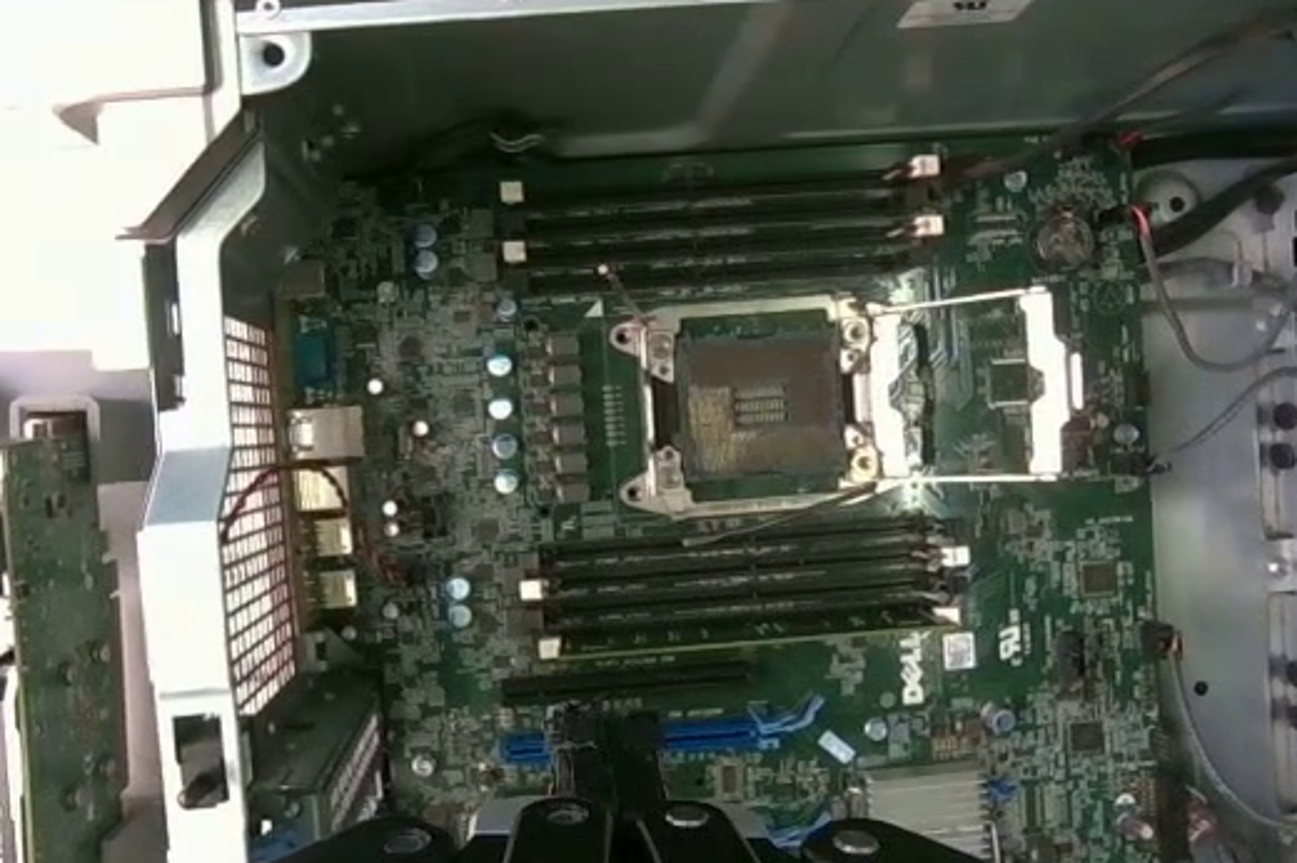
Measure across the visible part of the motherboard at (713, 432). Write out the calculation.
True span ≈ 23.2 cm
Endpoints: (701, 155), (731, 802)
Apparent span = sqrt((731 - 701)^2 + (802 - 155)^2) = 648 px
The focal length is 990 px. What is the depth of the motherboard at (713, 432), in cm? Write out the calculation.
Distance from the camera = focal length * true span / apparent span = 990 * 23.2 / 648 = 35.4 cm
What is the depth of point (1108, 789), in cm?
35.8
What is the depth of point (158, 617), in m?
0.201
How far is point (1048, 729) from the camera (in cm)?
35.7
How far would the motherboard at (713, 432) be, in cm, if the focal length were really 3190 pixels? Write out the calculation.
Distance from the camera = focal length * true span / apparent span = 3190 * 23.2 / 648 = 114.2 cm
